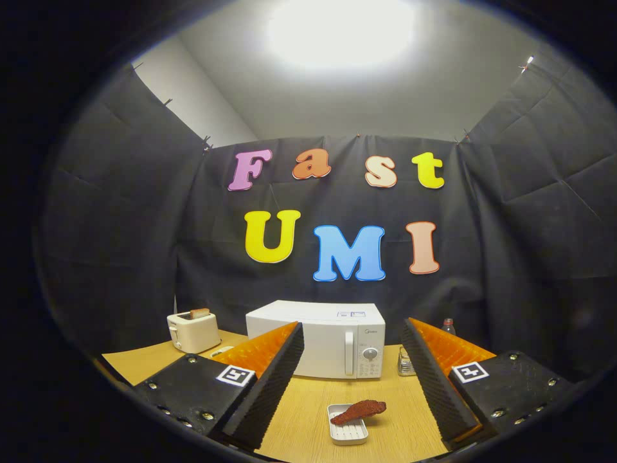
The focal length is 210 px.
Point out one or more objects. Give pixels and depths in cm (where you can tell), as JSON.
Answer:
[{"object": "cream toaster", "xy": [193, 331], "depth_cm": 59.4}, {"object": "small white tray", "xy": [346, 429]}, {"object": "vertical handle", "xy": [349, 362], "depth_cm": 44.8}, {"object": "white microwave", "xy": [321, 337], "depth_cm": 48.5}, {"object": "bottle", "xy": [447, 326], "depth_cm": 45.6}, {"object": "small glass jar", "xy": [406, 362]}]

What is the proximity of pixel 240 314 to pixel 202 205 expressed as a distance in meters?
0.752

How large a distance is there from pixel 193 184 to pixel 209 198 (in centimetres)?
20.8

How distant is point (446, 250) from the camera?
33.47 inches

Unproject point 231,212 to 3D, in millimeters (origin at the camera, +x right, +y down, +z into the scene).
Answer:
(-448, -125, 1150)

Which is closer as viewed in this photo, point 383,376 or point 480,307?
point 383,376

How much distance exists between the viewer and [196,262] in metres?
1.075

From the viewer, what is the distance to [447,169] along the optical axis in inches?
38.46

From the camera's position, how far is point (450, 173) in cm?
95.7

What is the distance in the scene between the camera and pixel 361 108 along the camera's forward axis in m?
2.066

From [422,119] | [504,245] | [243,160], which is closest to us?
[504,245]

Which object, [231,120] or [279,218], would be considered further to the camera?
[231,120]

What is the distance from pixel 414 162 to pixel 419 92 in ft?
5.013

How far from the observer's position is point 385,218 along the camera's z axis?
0.976 m

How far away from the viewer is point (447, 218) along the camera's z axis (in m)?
0.893

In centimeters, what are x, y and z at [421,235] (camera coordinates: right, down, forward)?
(53.9, 2.0, 91.1)

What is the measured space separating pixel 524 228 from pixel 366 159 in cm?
91.2

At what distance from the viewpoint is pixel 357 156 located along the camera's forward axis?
3.688ft
